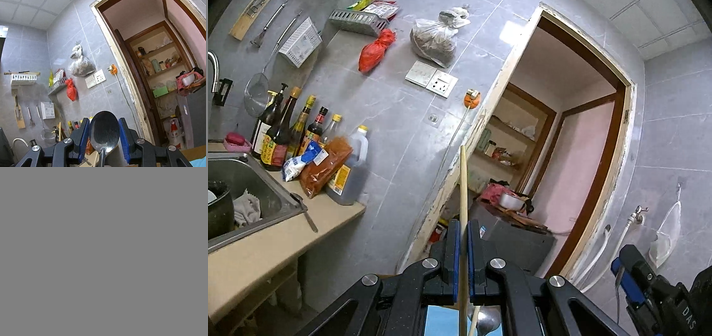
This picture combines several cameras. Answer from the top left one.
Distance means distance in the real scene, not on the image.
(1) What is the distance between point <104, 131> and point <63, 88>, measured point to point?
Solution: 97.9cm
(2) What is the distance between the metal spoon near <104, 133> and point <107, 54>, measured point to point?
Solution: 69.7cm
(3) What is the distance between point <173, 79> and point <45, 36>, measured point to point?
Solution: 213.2cm
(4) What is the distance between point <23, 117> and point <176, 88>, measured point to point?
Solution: 204.4cm
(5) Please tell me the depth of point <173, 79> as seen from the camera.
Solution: 157.8cm
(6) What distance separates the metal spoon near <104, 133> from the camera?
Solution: 10.1cm
